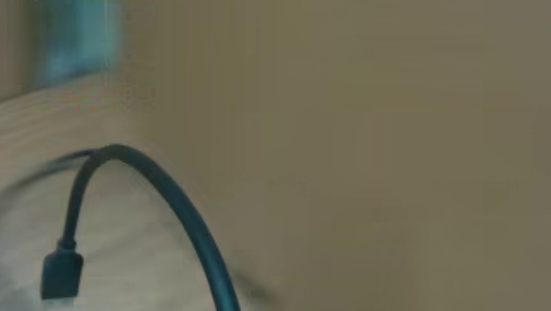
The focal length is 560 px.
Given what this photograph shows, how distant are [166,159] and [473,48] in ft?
1.063

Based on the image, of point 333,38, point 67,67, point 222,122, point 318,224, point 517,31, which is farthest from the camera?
point 67,67

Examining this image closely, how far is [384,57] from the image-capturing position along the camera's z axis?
252 millimetres

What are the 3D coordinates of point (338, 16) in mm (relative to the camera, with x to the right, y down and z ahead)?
(30, -65, 269)

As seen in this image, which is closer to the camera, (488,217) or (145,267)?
(488,217)

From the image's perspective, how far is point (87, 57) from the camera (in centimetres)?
51.1

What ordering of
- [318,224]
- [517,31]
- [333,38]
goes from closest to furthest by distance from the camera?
[517,31]
[333,38]
[318,224]

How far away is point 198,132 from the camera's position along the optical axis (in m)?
0.426

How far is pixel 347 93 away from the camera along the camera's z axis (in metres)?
0.282

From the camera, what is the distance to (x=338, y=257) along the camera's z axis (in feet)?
1.110

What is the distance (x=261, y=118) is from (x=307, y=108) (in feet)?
0.165

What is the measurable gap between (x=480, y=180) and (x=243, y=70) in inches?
6.99

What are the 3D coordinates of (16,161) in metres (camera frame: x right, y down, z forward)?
(-0.213, 0.005, 0.447)

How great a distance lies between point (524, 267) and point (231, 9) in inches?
8.80

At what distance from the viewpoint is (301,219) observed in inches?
14.10

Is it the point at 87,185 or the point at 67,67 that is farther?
the point at 67,67

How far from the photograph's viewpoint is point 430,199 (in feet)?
0.847

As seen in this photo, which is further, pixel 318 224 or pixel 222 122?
pixel 222 122

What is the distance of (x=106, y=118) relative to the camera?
0.494 metres

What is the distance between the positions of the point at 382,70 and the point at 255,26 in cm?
10.5

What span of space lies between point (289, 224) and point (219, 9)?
146 mm

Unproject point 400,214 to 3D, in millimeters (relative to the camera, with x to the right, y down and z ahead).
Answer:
(63, 30, 281)

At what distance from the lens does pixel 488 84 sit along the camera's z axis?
0.211 meters
